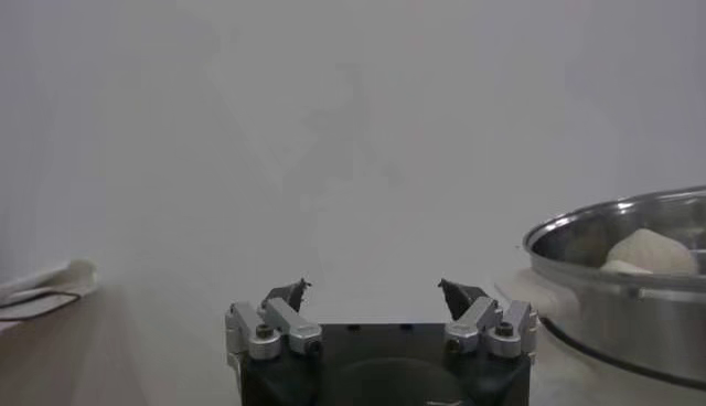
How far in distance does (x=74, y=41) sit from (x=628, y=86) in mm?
990

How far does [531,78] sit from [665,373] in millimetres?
565

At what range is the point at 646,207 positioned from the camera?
1.378 ft

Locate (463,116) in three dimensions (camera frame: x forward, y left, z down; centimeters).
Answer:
(66.6, -20.1, -16.2)

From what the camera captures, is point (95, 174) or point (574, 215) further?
point (95, 174)

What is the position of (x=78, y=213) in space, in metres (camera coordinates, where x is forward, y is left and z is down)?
(0.626, 0.480, 0.016)

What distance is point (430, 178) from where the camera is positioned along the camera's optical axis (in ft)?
2.209

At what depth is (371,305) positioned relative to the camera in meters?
0.689

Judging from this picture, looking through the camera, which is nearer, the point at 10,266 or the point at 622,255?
the point at 622,255

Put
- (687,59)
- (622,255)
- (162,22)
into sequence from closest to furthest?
(622,255) → (162,22) → (687,59)

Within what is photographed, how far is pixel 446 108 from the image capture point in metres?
0.662

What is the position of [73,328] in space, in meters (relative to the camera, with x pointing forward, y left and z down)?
(0.646, 0.506, 0.222)

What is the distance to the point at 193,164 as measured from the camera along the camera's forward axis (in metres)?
0.634

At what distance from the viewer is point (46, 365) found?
2.134 feet

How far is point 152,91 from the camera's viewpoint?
0.617m

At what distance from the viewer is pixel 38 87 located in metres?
0.602

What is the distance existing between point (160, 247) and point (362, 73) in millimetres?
475

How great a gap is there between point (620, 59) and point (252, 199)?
72.9cm

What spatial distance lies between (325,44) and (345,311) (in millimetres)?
486

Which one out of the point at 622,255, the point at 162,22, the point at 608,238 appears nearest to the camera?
the point at 622,255

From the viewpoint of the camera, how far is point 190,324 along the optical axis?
0.663 m

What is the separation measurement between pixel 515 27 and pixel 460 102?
0.548ft

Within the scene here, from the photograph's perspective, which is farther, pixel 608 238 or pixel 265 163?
pixel 265 163
